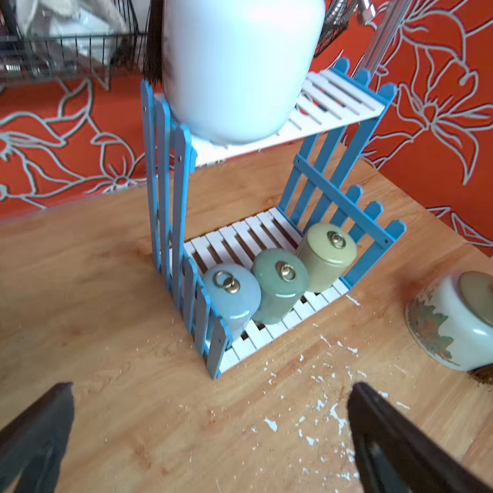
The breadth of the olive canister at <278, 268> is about 6.7 cm.
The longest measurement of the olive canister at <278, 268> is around 9.7 cm.
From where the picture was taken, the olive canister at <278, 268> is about 37.6 cm away.
